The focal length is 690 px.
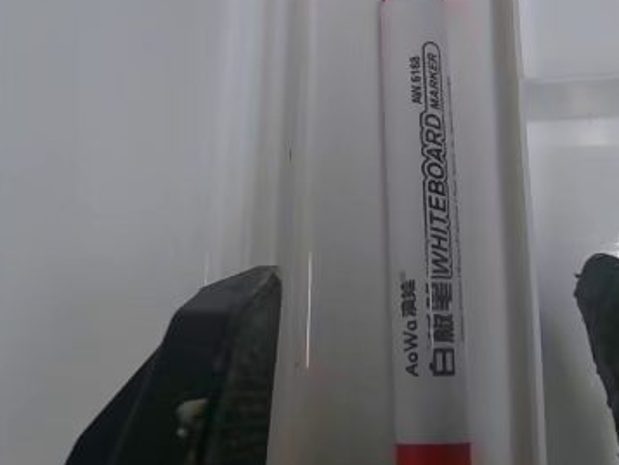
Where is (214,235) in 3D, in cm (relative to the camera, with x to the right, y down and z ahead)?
(-1.9, 0.1, 14.6)

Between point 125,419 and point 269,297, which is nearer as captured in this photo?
point 125,419

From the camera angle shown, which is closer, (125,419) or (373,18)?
(125,419)

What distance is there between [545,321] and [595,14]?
0.223 feet

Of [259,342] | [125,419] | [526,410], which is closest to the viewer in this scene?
[125,419]

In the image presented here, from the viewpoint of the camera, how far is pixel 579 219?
0.134 metres

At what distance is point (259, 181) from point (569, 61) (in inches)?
2.78

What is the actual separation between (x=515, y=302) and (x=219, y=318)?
0.073 meters

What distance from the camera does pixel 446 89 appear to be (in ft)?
0.459

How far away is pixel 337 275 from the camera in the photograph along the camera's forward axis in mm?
142

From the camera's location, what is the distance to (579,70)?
0.142m

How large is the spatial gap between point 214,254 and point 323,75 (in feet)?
0.148

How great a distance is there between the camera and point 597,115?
0.138 meters

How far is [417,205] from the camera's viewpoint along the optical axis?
0.133 metres

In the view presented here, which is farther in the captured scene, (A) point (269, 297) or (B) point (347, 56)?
(B) point (347, 56)

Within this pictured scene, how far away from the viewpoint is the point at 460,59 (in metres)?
0.149

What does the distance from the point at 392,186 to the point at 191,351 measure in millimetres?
70

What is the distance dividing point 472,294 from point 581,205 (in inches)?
1.12

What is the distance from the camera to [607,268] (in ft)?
0.351

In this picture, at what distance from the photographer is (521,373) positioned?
130 mm

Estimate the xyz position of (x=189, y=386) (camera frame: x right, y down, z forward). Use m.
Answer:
(-0.012, 0.016, 0.072)

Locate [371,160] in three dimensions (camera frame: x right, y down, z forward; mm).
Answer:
(13, -15, 147)

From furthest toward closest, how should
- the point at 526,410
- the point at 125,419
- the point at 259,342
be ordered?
1. the point at 526,410
2. the point at 259,342
3. the point at 125,419
